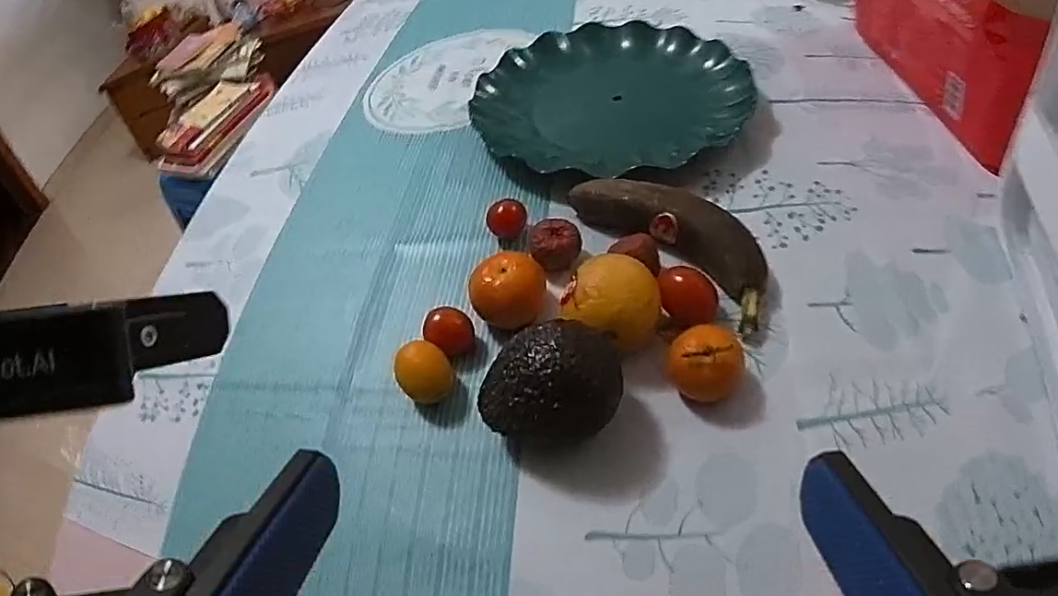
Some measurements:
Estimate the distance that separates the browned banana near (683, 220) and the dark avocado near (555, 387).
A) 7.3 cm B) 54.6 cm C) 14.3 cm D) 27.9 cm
C

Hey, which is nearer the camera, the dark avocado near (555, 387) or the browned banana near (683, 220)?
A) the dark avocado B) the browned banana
A

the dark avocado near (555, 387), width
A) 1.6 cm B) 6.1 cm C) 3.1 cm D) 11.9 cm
B

